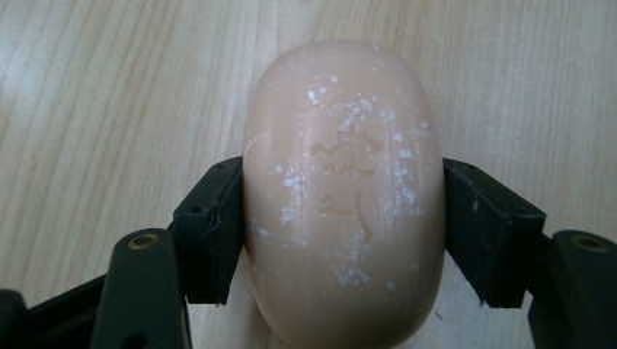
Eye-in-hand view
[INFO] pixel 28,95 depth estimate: 0.116 meters
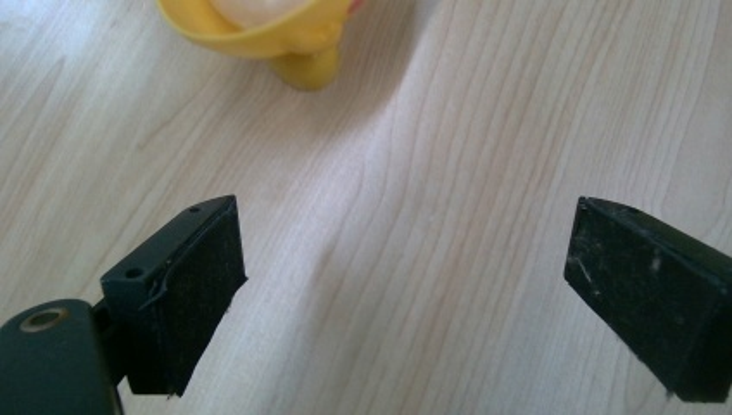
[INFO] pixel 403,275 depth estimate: 0.151 meters
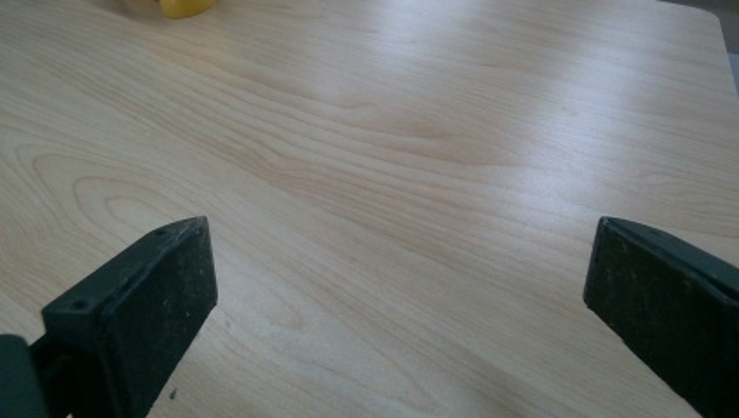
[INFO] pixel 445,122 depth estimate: 0.213 meters
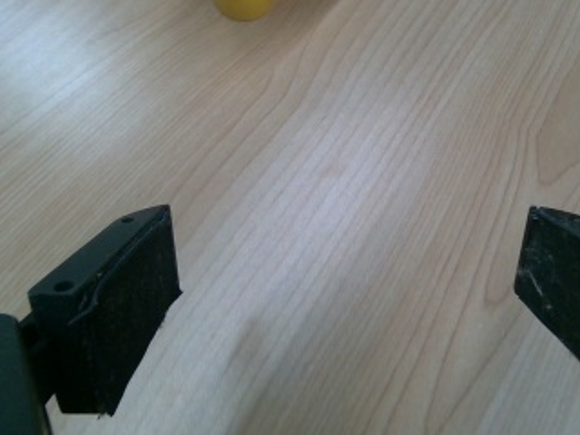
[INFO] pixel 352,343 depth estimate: 0.136 meters
